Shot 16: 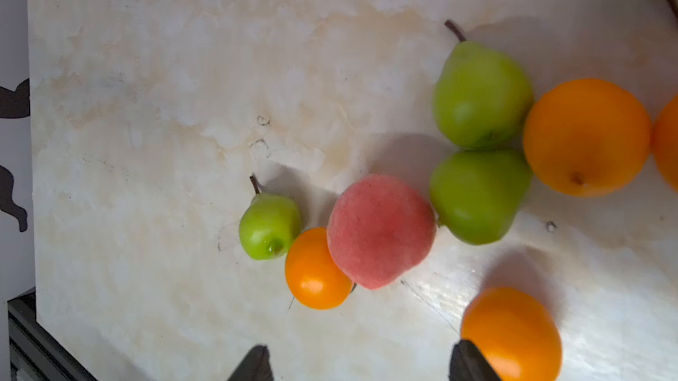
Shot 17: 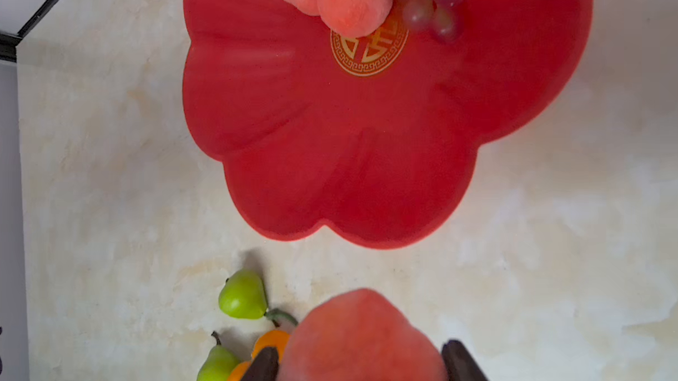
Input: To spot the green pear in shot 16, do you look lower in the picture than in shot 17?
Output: no
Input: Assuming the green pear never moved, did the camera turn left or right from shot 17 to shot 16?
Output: left
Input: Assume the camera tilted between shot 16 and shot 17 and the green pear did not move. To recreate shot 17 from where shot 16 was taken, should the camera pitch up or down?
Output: up
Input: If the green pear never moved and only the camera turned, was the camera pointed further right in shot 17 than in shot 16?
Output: yes
